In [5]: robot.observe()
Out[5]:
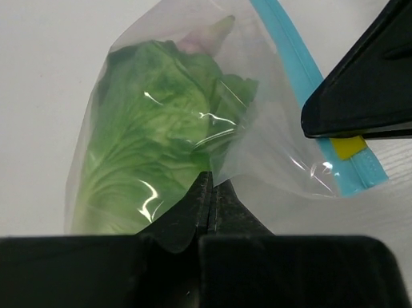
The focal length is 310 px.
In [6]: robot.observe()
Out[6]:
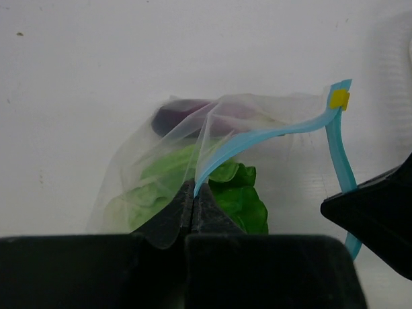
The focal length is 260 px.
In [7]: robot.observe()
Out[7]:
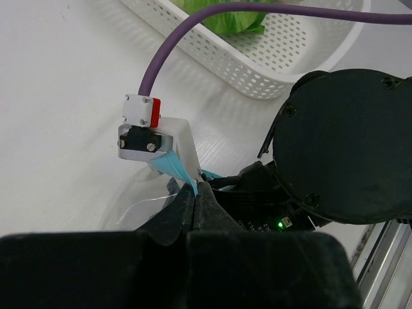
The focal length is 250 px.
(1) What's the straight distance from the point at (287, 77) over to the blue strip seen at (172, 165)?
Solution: 18 cm
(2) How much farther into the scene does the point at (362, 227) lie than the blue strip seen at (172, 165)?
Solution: 17 cm
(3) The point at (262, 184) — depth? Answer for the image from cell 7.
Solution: 17 cm
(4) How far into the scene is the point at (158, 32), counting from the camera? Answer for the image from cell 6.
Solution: 39 cm
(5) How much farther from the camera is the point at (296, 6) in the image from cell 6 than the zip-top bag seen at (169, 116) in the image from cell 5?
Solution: 14 cm
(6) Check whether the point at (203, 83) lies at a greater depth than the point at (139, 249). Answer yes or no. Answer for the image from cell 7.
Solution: Yes
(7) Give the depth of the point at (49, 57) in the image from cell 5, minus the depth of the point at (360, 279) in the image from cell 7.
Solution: 11 cm
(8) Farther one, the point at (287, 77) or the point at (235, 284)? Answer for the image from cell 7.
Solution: The point at (287, 77)
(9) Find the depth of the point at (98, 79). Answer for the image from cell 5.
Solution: 37 cm
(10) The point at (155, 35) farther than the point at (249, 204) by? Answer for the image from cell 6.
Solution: 15 cm
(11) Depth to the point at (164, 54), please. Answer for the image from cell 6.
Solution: 38 cm
